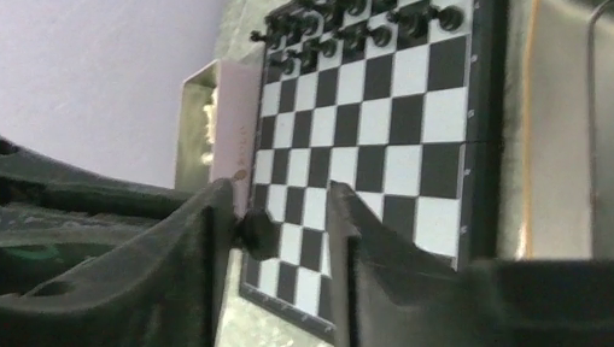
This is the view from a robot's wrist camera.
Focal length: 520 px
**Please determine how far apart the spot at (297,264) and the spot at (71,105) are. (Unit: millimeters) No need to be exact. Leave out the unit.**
381

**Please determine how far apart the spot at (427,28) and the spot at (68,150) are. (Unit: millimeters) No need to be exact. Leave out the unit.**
491

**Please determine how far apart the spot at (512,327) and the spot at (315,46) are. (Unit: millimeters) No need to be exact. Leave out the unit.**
409

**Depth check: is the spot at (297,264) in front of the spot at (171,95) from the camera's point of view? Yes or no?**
Yes

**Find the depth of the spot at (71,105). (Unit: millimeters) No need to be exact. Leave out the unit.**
633

